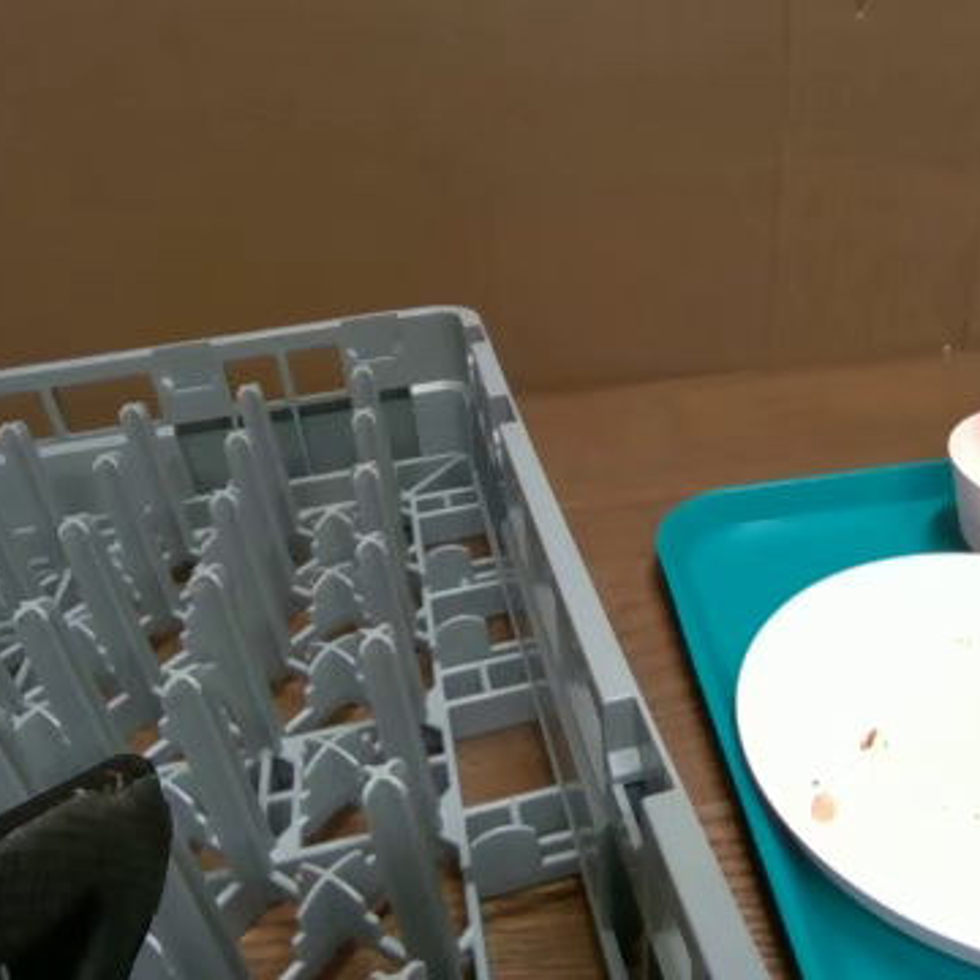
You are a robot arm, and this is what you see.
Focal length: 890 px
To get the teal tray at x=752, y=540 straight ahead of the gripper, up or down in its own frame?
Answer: In the gripper's own frame, the vertical direction toward the teal tray at x=752, y=540 is down.
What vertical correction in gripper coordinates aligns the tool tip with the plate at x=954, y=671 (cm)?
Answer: For the arm to point straight at the plate at x=954, y=671, its up/down shift in the end effector's frame is 13.5 centimeters down.
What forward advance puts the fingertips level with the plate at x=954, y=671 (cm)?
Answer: The approach-axis offset between the TCP and the plate is 20.0 centimeters.
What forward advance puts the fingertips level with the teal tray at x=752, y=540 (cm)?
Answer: The approach-axis offset between the TCP and the teal tray is 30.7 centimeters.
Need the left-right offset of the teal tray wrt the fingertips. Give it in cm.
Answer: Laterally, the teal tray lies away from the gripper tips by 7.6 centimeters right.
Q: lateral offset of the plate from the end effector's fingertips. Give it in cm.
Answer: I need to move sideways to line up with the plate, and the move is 13.6 centimeters right.
